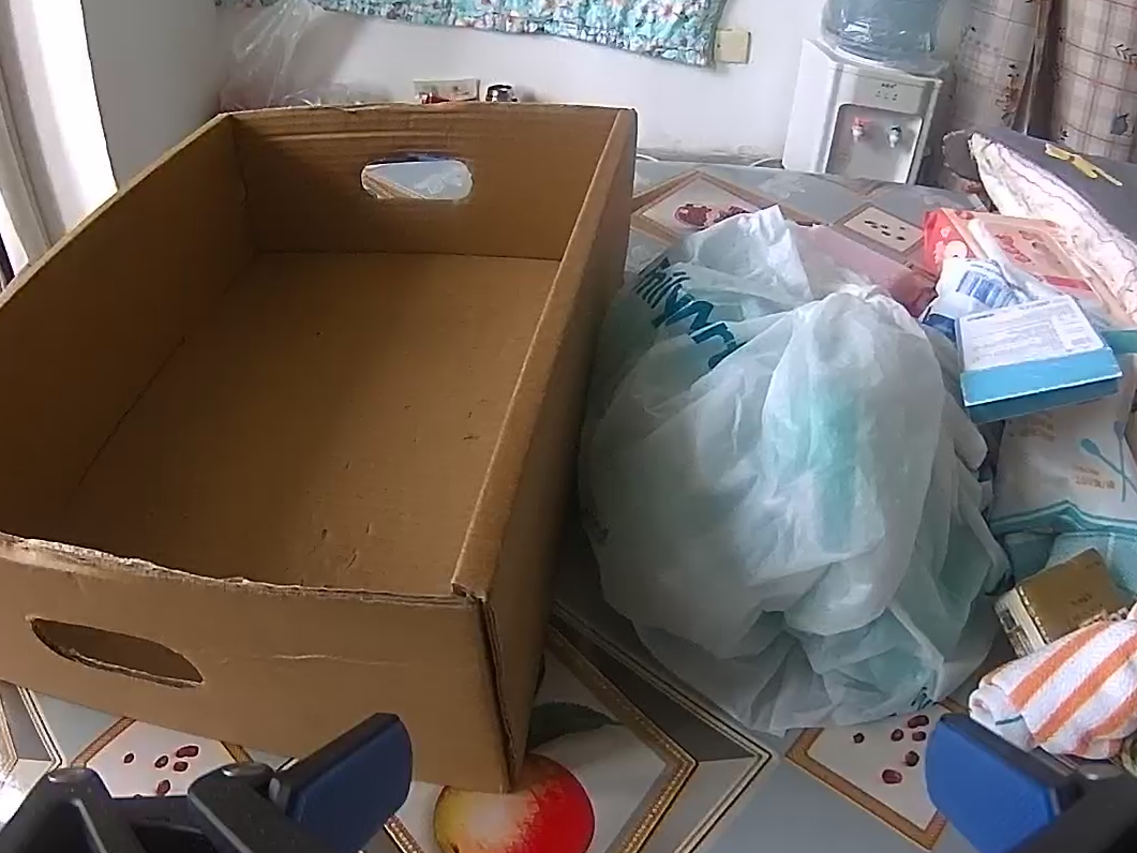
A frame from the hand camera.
**Question:** Assuming grippers parked at each side edge of the image and the closer one picks things up, will the left gripper pick up the plastic bag located at (789, 536)?
A. yes
B. no
**Answer:** B

**Question:** Which side of the image, right or left, is nearer to the plastic bag located at (789, 536)?
A. left
B. right
**Answer:** B

